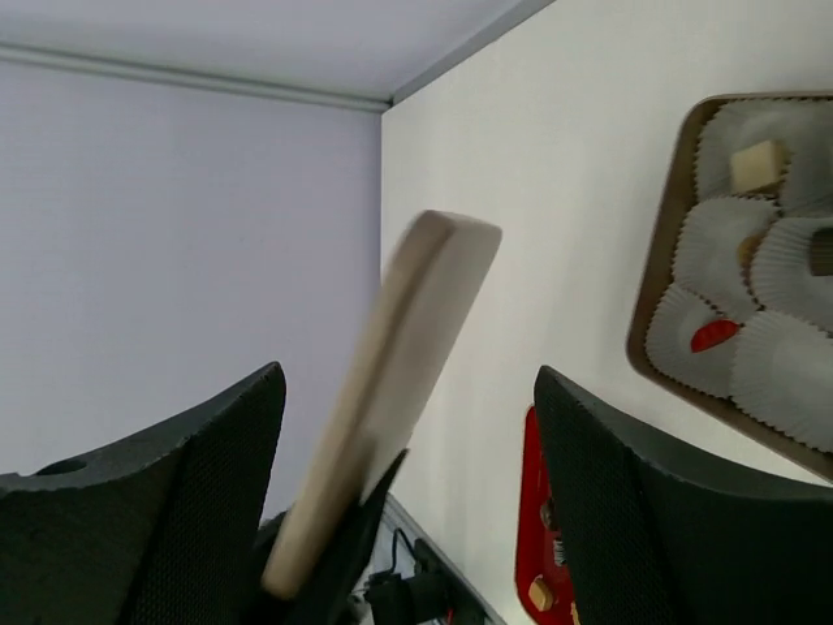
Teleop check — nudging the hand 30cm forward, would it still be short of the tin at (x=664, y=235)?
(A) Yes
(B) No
(B)
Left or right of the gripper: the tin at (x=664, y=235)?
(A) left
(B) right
(B)
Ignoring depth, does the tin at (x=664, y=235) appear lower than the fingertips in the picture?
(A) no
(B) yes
(A)
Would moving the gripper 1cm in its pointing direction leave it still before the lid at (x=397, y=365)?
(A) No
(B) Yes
(B)
